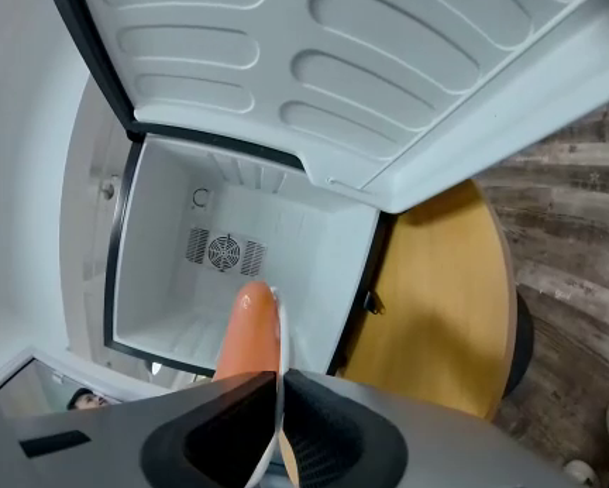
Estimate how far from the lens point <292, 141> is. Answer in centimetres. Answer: Approx. 25.7 cm.
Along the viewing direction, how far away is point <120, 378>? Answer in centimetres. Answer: Approx. 92.9 cm.
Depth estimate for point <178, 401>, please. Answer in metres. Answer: Approx. 0.056 m.
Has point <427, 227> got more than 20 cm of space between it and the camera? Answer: Yes.
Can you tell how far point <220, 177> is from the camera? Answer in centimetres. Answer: Approx. 46.9 cm.
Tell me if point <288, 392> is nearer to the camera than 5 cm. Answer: No.
